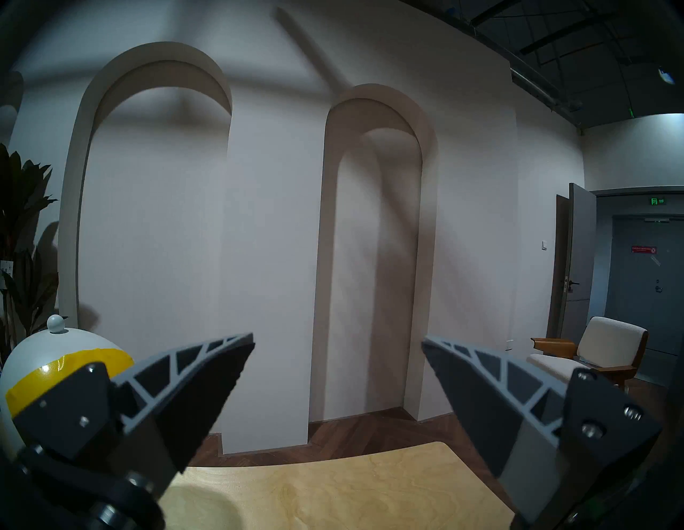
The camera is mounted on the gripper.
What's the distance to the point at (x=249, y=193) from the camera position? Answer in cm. 147.8
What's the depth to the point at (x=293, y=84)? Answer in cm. 150.6
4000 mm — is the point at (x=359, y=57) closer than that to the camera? yes
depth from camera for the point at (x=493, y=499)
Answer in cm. 35.8
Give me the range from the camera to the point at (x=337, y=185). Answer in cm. 182.5
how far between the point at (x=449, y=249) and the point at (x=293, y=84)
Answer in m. 1.598
